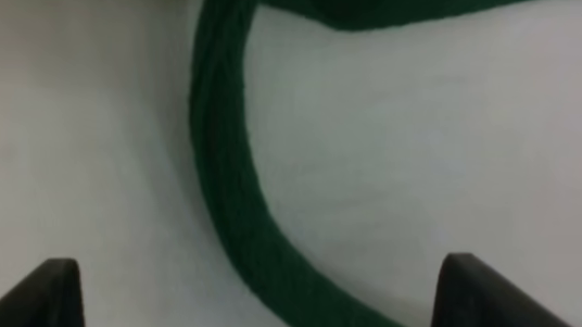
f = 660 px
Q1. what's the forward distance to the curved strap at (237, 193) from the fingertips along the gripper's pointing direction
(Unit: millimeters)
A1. The along-axis distance from the fingertips to the curved strap at (237, 193) works out to 66 millimeters.

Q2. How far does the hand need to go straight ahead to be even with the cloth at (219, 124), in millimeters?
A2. The forward offset of the cloth at (219, 124) from the gripper's fingertips along the gripper's pointing direction is 68 millimeters.

